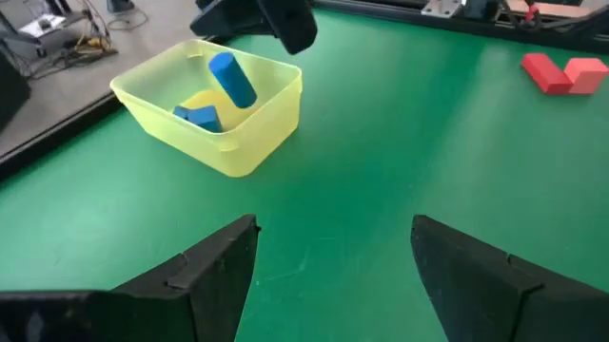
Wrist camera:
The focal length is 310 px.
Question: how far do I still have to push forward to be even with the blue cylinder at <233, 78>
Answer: Depth-wise, along the approach, the blue cylinder at <233, 78> lies in front of the fingers by 25.1 centimeters.

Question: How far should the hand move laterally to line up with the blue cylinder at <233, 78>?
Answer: The TCP must translate sideways to align with the blue cylinder at <233, 78>, by 9.1 centimeters left.

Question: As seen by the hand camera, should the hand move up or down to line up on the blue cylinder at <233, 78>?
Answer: Pointing the TCP at the blue cylinder at <233, 78> means moving it in the image up.

